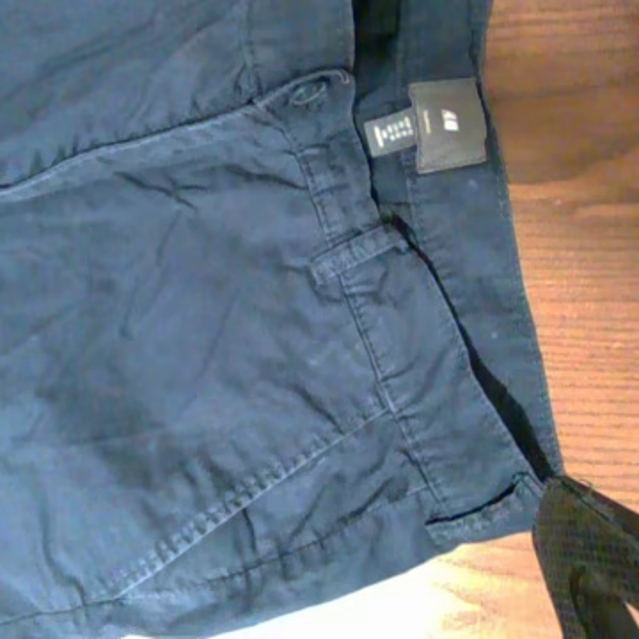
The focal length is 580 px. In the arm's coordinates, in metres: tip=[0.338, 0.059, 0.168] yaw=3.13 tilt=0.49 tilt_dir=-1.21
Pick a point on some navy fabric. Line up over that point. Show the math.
Navy fabric: at (94, 299)
Going straight down, the gripper lands at: (323, 403)
Error right in the image: about -0.116 m
Error up in the image: about 0.050 m
Image right, in the arm's axes = (cos(yaw), sin(yaw)) = (cos(3.13), sin(3.13)) = (-1.000, 0.012)
Image up, in the arm's axes = (-sin(yaw), cos(yaw)) = (-0.012, -1.000)
Move = error right * image right + error up * image up = -0.116 * (-1.000, 0.012) + 0.050 * (-0.012, -1.000) = (0.115, -0.051) m
Goal = tip + move = (0.338, 0.059) + (0.115, -0.051) = (0.453, 0.008) m
Distance to move = sqrt(0.115^2 + (-0.051)^2) = 0.126 m
Lined up already (within 0.02 m)? 0.126 >= 0.02, so no
